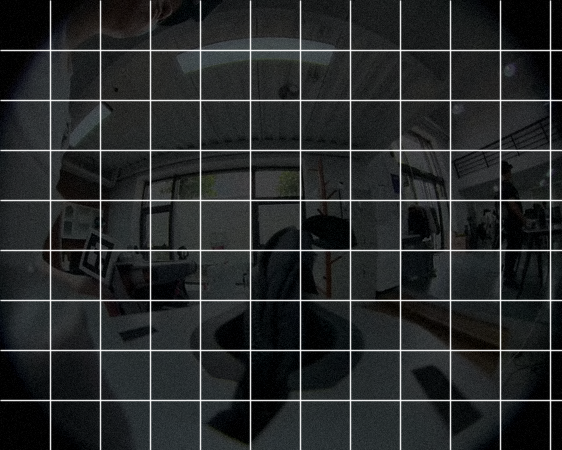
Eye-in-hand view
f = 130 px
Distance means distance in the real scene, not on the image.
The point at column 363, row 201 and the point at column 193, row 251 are 3.06 m apart.
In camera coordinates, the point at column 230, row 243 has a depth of 2.27 m.
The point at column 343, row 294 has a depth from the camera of 1.66 m.
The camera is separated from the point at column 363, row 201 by 1.79 m.
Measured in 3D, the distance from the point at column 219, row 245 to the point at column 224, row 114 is 1.84 m.
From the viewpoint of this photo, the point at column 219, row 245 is 1.71 m away.
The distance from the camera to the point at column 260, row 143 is 2.09 m.
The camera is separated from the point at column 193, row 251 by 2.21 m.
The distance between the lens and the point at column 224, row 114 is 1.45 m.
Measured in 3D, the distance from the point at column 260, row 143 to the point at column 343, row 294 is 2.77 m.
